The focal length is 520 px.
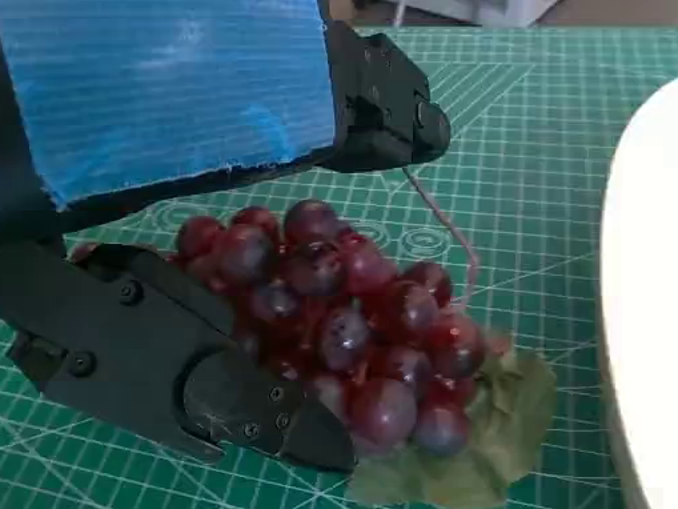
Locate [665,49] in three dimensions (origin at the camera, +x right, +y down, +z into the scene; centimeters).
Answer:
(18.6, -11.7, 29.5)

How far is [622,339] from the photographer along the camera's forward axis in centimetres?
12.8

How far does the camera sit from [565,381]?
0.18 metres

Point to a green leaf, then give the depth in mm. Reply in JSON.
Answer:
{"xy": [484, 447], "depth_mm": 153}

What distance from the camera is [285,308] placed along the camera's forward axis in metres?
0.13

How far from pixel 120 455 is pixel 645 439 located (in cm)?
16.2

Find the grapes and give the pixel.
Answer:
[344,320]

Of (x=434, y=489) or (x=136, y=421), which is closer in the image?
(x=136, y=421)

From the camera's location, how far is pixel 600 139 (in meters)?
0.25

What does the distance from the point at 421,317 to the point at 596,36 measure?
0.26 m

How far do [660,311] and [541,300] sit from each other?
4.0 centimetres

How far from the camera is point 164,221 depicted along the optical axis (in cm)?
25.2

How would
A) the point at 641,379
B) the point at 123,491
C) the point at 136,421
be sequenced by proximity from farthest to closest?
the point at 123,491, the point at 641,379, the point at 136,421

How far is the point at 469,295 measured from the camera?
0.20 metres

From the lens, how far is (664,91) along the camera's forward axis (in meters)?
0.18

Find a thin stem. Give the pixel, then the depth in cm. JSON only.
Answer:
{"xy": [444, 220], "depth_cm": 23.2}

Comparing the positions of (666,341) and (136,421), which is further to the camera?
(666,341)

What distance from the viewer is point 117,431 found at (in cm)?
18.8

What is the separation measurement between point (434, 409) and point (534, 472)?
0.152ft

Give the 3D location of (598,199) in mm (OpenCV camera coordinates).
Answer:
(114, -24, 228)
